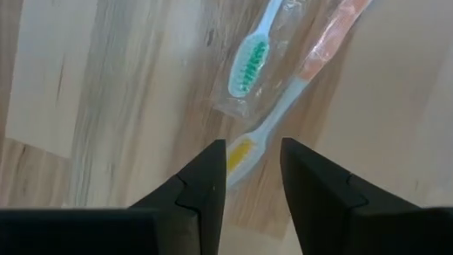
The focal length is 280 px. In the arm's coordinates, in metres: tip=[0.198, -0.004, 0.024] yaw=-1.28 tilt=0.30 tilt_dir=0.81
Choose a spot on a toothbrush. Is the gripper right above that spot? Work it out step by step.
Toothbrush: pixel (252, 53)
Going straight down, the gripper lands at: (261, 130)
Gap right in the picture: about -0.004 m
Gap up in the picture: about 0.040 m
Picture right, in the arm's axes = (cos(yaw), sin(yaw)) = (cos(-1.28), sin(-1.28)) = (0.287, -0.958)
Picture up, in the arm's axes = (-sin(yaw), cos(yaw)) = (0.958, 0.287)
Move = gap right * picture right + gap up * picture up = -0.004 * (0.287, -0.958) + 0.040 * (0.958, 0.287) = (0.037, 0.015) m
Target = tip + move = (0.198, -0.004) + (0.037, 0.015) = (0.235, 0.011) m
Length of the move = sqrt(0.037^2 + 0.015^2) = 0.040 m
Lined up (within 0.02 m)? 0.040 >= 0.02, so no
